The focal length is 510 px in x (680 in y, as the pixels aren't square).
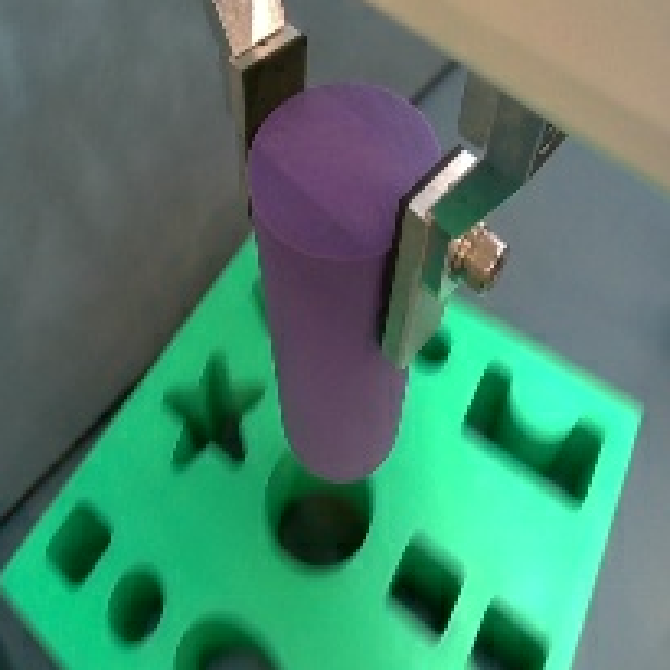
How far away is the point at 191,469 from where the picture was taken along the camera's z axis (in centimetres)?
25.3

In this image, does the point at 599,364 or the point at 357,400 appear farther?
the point at 599,364

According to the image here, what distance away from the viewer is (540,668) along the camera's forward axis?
217mm

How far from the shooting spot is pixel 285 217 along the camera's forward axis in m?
0.120

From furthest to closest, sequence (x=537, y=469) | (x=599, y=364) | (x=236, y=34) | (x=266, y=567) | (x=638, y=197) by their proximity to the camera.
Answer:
(x=638, y=197)
(x=599, y=364)
(x=537, y=469)
(x=266, y=567)
(x=236, y=34)

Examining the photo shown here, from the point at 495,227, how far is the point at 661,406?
14.3 cm

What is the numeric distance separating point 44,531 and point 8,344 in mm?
98

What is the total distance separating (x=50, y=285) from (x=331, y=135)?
242 millimetres

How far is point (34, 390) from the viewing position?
11.58 inches

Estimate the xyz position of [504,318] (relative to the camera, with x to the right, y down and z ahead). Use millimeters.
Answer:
(115, -8, 356)

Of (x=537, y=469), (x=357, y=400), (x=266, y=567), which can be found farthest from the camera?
(x=537, y=469)

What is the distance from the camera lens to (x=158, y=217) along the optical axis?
33.6 centimetres

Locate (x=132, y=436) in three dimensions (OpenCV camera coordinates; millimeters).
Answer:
(-107, 40, 261)

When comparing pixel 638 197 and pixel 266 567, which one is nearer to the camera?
pixel 266 567

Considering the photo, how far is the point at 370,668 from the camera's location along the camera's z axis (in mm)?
211

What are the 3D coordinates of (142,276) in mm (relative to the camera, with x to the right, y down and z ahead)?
(-127, -29, 330)

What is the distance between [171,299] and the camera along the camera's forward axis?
1.115 ft

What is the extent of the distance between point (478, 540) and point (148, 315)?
0.744ft

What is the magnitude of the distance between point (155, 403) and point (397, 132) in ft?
0.626

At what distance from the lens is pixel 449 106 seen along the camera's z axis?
45.8 cm

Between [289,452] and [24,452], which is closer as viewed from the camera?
[289,452]

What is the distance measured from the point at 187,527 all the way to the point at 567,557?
0.174 meters

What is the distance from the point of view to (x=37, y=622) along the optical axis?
21.8cm
